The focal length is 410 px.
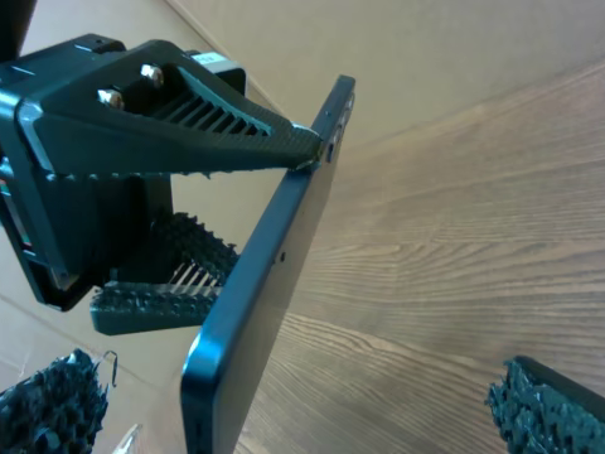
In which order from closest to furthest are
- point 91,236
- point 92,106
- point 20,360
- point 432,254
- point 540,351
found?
point 92,106, point 91,236, point 540,351, point 432,254, point 20,360

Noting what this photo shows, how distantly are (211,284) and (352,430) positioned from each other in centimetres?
27.4

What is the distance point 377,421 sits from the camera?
0.372 meters

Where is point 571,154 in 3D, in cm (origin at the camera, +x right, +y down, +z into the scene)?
(26.3, -7.1, 39.2)

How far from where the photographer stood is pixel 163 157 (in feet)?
0.393

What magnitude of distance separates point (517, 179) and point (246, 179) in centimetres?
64.9

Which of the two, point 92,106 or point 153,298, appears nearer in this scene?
point 92,106

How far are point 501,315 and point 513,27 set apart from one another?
0.351 m

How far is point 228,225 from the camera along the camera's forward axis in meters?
0.942

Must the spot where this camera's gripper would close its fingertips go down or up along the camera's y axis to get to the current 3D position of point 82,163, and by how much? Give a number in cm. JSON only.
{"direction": "up", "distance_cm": 5.3}

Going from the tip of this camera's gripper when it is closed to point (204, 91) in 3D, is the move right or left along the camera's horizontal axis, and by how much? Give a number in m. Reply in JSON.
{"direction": "left", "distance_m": 0.035}

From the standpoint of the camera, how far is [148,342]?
832 millimetres

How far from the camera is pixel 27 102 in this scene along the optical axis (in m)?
0.113

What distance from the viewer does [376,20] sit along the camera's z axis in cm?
57.5

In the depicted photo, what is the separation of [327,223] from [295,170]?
61.2cm

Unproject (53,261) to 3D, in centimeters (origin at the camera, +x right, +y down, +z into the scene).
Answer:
(-9.1, 1.3, 14.9)

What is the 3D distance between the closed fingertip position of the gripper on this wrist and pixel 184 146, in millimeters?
71

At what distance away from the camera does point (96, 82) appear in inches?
4.90

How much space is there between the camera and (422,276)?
44.8 cm

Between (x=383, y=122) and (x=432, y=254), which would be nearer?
(x=432, y=254)

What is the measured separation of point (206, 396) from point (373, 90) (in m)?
0.675

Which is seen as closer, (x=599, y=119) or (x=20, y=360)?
(x=599, y=119)

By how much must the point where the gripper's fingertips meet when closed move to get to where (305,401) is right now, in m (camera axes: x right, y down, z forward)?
(0.003, 0.165, 0.373)

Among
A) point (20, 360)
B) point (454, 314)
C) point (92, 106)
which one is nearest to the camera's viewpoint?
point (92, 106)

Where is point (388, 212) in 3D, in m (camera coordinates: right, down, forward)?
(0.125, -0.021, 0.591)

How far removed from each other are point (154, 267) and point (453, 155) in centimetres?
46.9

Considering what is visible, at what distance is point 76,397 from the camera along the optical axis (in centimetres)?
8.4
